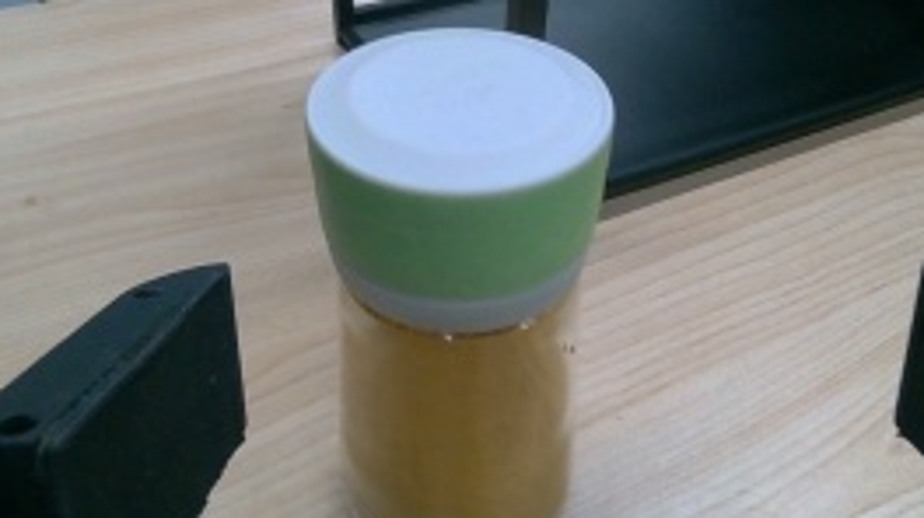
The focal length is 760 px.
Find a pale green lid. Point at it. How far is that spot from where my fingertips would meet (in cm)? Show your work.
Where the fingertips would meet: at (551, 303), depth: about 11.4 cm
Pale green lid: at (456, 117), depth: about 15.4 cm
Forward = object depth - fingertip depth = 15.4 - 11.4 = 4.0 cm
Right of the fingertips: about -1.6 cm
Down from the fingertips: about -3.5 cm
Distance = sqrt(forward^2 + right^2 + down^2) = sqrt(4.0^2 + (-1.6)^2 + (-3.5)^2) = 5.6 cm
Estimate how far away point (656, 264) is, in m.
0.343
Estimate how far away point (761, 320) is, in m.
0.319
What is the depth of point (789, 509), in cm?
25.3
